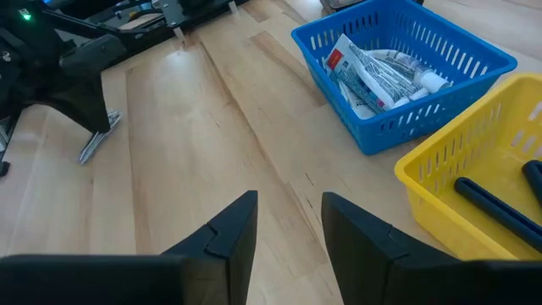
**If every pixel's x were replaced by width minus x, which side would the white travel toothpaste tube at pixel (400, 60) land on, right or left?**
left

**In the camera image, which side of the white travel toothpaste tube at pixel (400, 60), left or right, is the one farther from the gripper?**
right

